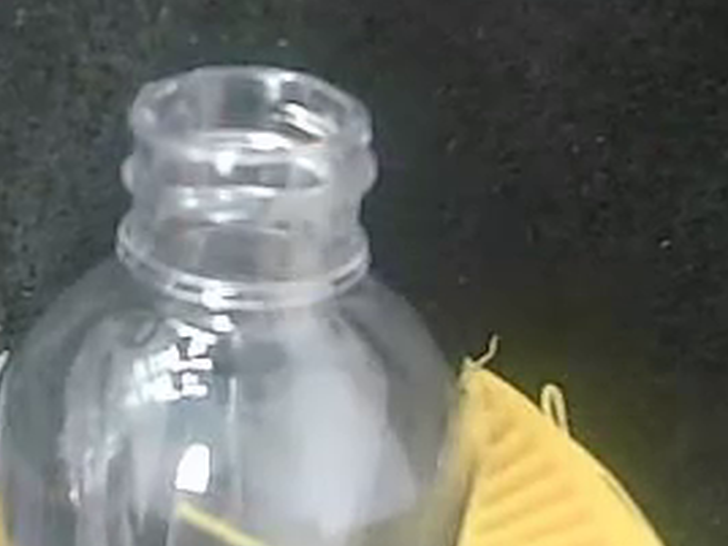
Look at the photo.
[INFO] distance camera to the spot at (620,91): 13.2 cm
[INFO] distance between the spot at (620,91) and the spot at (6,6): 6.4 cm
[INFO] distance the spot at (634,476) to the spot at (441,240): 3.8 cm
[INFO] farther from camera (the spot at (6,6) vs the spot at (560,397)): the spot at (560,397)
